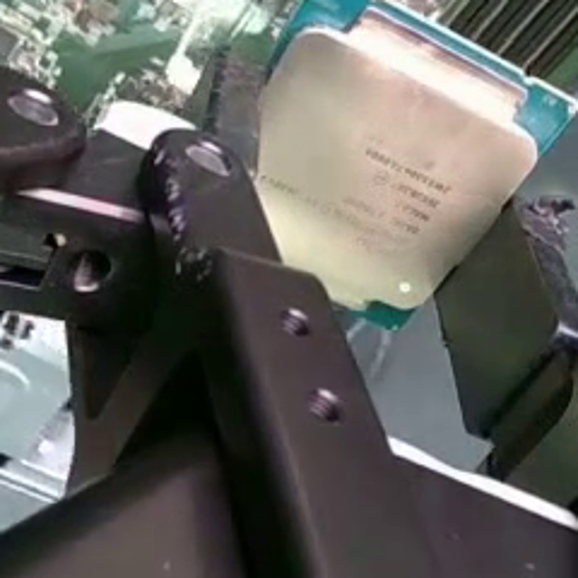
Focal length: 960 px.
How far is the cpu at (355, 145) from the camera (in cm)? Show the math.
Real size ≈ 4.2 cm
Edge pixels: (261, 93), (493, 221)
Apparent size = √((493 − 261)² + (221 − 93)²) = 265 px
Depth = focal length × real size ÷ apparent size = 960 × 4.2 ÷ 265 = 15.2 cm
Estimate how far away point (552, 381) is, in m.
0.123
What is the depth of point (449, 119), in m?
0.140
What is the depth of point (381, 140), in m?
0.142
